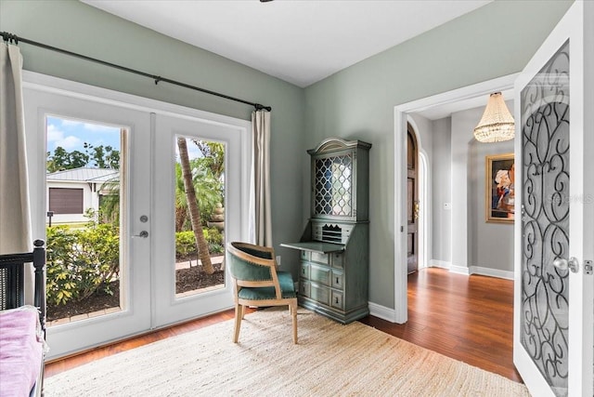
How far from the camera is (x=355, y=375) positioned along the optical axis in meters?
1.96

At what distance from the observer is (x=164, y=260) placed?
2701 mm

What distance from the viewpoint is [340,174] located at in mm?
3062

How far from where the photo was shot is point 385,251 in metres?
2.89

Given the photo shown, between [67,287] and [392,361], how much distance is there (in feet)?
8.22

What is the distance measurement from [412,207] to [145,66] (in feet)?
13.8

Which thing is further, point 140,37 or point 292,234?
point 292,234

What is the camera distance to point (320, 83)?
3.56 metres

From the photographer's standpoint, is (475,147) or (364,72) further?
(475,147)

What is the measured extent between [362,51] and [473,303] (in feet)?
9.81

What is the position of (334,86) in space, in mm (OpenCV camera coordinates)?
(434, -1296, 3383)

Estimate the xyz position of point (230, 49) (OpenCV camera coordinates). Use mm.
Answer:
(-653, -1462, 2885)

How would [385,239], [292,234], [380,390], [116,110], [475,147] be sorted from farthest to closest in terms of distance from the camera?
[475,147] > [292,234] > [385,239] > [116,110] > [380,390]

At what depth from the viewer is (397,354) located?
221 cm

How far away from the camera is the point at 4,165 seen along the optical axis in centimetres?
184

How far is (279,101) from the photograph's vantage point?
3.51 m

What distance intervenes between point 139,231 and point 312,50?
92.1 inches

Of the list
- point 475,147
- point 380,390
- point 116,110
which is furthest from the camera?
point 475,147

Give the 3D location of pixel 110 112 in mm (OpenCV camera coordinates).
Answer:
(-1522, -698, 2396)

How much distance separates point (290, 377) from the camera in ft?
6.31

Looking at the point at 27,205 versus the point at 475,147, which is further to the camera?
the point at 475,147

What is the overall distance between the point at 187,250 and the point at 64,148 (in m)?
1.30

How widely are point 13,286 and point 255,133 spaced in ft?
7.44
